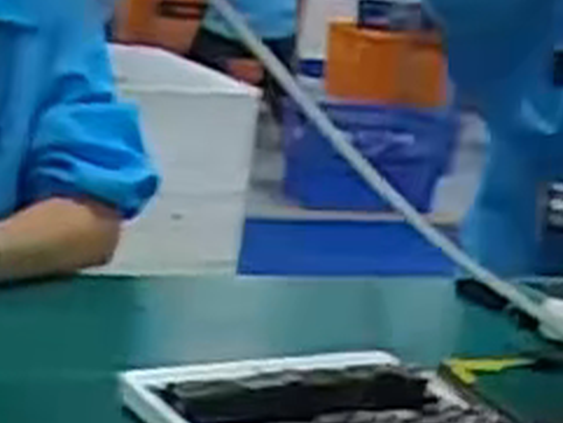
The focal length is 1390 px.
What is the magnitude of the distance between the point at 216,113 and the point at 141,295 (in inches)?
45.15

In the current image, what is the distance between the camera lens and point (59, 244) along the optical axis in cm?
130.5

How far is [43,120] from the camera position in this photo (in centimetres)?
133.0

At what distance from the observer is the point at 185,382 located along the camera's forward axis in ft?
3.130

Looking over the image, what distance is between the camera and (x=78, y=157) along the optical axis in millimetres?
1340

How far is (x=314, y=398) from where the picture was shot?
37.74 inches

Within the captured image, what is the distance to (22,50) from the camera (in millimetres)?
1319

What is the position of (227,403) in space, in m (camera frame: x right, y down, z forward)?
(-0.036, 0.129, 0.931)

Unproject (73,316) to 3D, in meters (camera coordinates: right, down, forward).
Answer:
(-0.168, 0.085, 1.119)

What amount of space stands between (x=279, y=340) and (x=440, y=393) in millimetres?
313

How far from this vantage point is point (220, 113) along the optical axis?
7.802 ft

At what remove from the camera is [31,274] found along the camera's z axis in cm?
129.2

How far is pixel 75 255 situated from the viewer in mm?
1333

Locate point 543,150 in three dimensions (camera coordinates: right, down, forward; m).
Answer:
(0.253, -0.058, 1.354)
